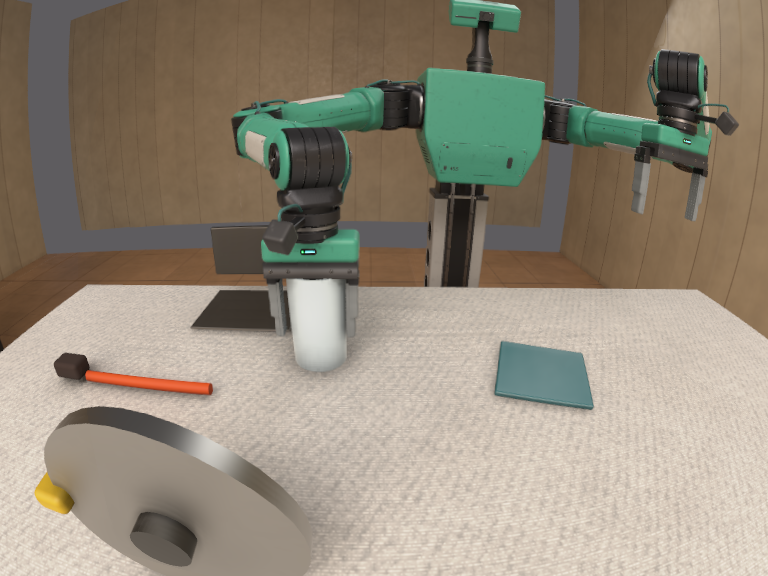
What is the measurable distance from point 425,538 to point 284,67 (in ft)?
16.123

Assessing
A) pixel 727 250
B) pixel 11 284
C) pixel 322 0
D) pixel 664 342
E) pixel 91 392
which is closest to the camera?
pixel 91 392

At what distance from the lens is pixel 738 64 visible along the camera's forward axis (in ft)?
4.305

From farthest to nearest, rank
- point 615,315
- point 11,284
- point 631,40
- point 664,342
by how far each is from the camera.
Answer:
1. point 11,284
2. point 631,40
3. point 615,315
4. point 664,342

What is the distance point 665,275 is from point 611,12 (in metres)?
2.353

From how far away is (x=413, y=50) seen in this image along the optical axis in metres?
4.058

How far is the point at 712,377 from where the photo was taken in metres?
0.455

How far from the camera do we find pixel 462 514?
0.978 feet

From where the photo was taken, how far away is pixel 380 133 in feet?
14.646

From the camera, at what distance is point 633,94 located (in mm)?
2417

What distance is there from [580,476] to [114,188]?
6028 mm

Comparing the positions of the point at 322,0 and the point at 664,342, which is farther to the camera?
the point at 322,0

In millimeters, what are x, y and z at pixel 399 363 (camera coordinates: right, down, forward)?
(21, 102, 519)

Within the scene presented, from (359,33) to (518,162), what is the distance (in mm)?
4080

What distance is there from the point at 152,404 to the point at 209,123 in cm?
486.5

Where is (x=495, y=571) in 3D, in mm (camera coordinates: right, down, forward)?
(88, 224, 242)

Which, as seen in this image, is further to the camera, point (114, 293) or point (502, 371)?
point (114, 293)

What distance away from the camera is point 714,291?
1784mm

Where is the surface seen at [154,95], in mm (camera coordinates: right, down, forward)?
(-3007, -2522, 4060)

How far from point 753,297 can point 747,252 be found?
0.835ft

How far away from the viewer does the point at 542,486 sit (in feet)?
1.053

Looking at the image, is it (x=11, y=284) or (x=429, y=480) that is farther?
(x=11, y=284)

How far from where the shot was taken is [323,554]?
259 millimetres
